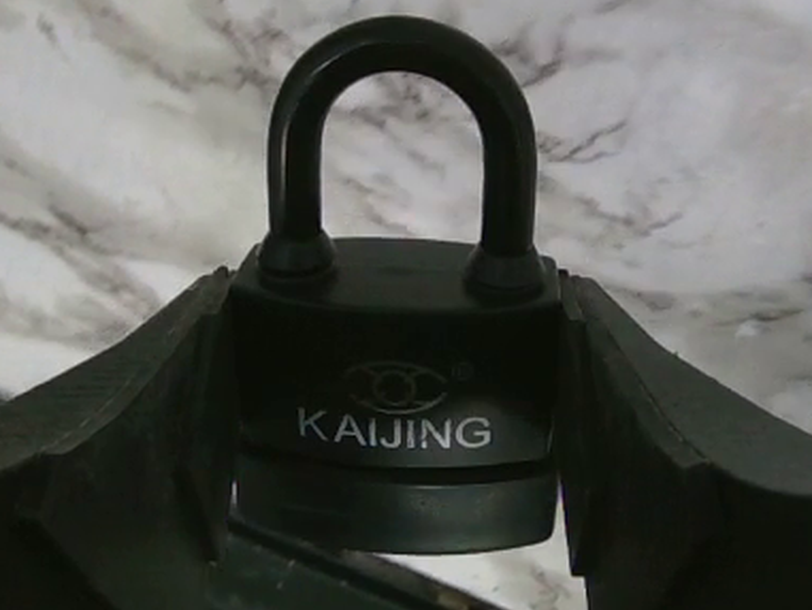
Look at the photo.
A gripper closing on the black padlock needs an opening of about 52 millimetres.
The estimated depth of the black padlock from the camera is 125 millimetres.
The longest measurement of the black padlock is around 83 millimetres.
